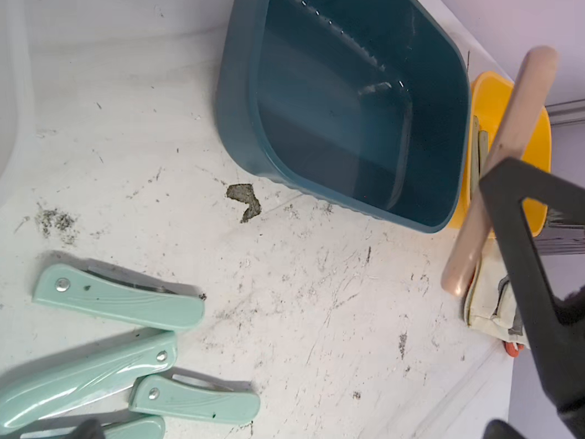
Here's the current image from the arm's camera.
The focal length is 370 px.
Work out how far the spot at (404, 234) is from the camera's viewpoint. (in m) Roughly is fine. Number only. 0.41
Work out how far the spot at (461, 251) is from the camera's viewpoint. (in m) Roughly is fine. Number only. 0.16
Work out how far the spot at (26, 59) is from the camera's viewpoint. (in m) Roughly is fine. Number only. 0.20
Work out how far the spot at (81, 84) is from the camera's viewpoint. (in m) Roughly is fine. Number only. 0.21
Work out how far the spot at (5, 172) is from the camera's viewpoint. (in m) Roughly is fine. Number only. 0.19
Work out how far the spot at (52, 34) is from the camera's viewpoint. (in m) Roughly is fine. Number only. 0.20
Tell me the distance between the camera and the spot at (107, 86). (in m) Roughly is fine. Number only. 0.22
